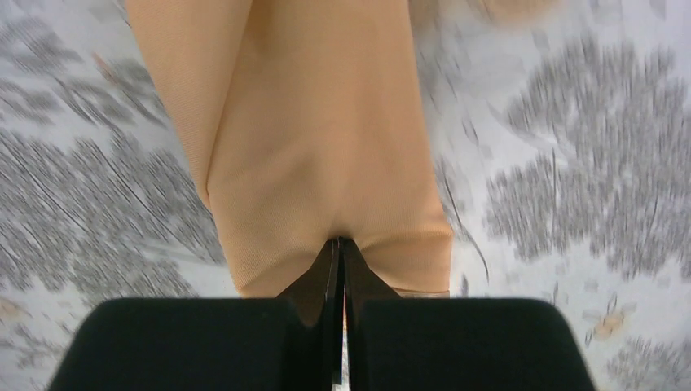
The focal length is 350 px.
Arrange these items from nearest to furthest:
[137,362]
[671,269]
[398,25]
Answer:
[137,362]
[398,25]
[671,269]

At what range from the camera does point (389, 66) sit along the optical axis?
4.76 inches

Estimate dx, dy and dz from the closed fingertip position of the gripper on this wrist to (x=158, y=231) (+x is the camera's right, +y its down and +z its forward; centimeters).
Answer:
(-8.1, -0.4, 0.5)

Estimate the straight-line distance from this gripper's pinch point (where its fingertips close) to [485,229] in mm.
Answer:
62

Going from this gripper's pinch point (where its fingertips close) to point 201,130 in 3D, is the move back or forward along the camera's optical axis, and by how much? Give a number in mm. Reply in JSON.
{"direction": "back", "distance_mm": 18}

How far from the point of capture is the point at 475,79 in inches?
4.90

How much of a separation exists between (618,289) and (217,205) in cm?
18.6

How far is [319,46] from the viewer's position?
0.120 m

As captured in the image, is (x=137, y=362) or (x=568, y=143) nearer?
(x=137, y=362)

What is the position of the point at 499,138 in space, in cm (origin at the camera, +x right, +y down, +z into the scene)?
(5.8, -2.3, 13.4)

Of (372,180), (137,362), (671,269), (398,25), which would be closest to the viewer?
(137,362)

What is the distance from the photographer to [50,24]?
0.119 metres

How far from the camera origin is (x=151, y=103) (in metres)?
0.130

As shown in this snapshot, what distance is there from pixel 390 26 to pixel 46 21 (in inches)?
4.62

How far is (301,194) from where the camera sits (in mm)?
140

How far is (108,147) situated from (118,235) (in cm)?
4.2

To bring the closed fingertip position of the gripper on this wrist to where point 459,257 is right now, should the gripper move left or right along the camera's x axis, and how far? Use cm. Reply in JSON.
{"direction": "right", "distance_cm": 5.2}

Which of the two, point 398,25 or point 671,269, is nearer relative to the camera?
point 398,25

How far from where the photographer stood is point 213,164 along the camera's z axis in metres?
0.138

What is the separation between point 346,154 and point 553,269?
4.31 inches

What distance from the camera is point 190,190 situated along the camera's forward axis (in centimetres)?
14.5

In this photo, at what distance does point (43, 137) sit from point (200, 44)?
7.7cm

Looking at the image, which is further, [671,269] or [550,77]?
[671,269]

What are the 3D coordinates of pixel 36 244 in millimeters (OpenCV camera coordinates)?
(-142, 21, 158)

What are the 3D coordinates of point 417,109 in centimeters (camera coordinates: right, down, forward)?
(2.5, -3.2, 12.6)

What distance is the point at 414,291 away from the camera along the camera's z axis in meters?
0.155

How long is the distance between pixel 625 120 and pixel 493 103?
0.051 m
